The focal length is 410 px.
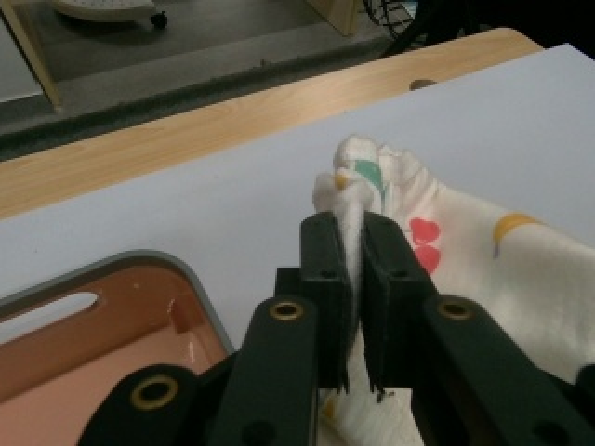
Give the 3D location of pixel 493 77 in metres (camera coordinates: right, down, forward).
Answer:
(0.258, -0.192, 0.523)

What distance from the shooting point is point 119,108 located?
52.78 inches

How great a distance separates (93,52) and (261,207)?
1.48m

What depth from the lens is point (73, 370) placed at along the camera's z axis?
0.27 m

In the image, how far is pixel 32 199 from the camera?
384mm

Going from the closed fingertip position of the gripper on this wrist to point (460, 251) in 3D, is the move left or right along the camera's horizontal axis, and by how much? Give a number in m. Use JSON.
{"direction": "right", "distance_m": 0.044}

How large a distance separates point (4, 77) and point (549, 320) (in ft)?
4.86

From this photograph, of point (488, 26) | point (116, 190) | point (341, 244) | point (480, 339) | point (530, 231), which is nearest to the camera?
point (480, 339)

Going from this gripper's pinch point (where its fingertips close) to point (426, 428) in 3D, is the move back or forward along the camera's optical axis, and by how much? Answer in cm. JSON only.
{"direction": "back", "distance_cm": 4.5}

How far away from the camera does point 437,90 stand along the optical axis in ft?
1.63

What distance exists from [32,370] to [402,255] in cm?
27.4

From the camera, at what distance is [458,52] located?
1.939 ft

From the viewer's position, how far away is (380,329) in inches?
3.01

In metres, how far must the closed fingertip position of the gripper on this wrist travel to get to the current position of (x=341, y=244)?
0.02

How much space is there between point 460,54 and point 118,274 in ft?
1.85

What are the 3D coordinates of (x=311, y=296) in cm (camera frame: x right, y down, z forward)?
(0.3, 1.4, 7.7)

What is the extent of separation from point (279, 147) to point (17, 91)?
1200mm

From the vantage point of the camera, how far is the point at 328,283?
0.251ft

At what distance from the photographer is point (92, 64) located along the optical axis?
1.46m

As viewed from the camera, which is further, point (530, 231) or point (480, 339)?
point (530, 231)

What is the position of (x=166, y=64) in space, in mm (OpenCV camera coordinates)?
(-484, -587, 1495)

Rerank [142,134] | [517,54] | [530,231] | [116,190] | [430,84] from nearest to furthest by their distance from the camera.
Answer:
1. [530,231]
2. [116,190]
3. [142,134]
4. [430,84]
5. [517,54]

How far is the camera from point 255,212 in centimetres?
36.7

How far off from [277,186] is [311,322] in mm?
324

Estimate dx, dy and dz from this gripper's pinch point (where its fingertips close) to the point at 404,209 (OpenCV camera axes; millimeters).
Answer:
(24, -12, 20)

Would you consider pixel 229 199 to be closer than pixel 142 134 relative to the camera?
Yes

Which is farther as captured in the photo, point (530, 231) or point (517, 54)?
point (517, 54)
